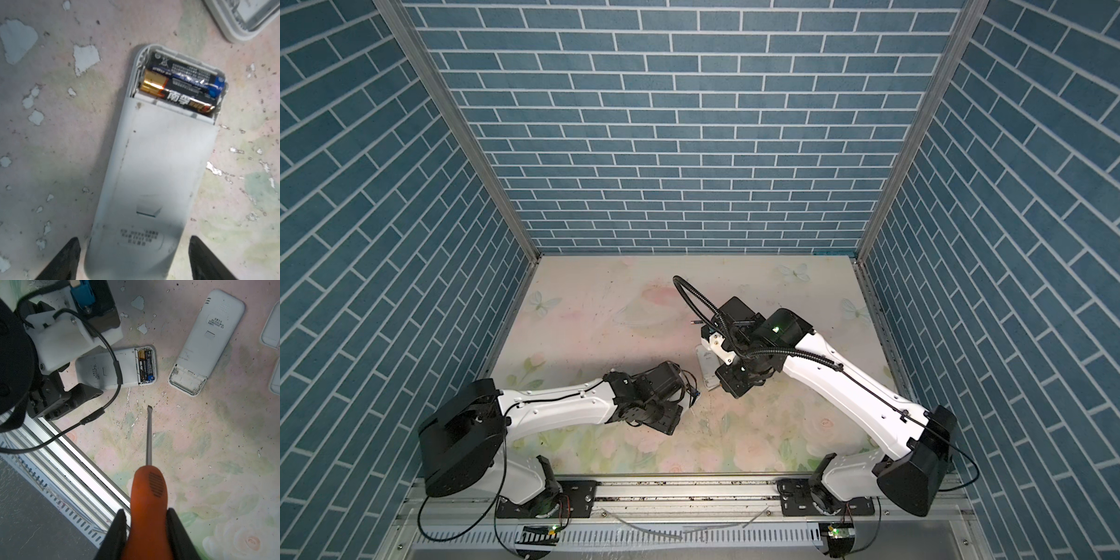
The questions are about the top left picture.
### Tell me how far the end effector's fingertips are from the white remote control at x=154, y=174. No need to be exact.
about 0.04 m

